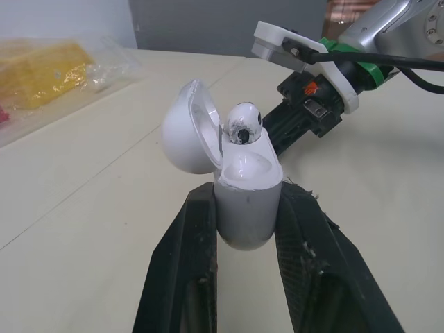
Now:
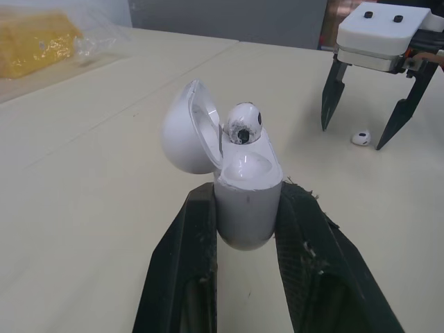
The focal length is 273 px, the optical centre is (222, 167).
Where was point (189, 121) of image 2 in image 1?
moved
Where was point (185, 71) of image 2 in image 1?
hidden
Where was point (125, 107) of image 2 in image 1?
[143, 132]
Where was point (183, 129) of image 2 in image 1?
moved
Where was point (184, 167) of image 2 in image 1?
on the gripper
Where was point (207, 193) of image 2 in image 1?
on the gripper
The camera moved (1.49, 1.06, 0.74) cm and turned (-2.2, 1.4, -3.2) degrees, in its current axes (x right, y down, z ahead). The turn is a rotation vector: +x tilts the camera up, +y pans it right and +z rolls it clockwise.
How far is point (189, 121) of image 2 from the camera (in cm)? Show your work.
Match in image 1: it moved, so can't triangulate
Depth by eye ≈ 7.3 cm
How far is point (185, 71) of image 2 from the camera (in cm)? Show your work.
Match in image 1: hidden, so can't triangulate
Depth by eye ≈ 47.3 cm
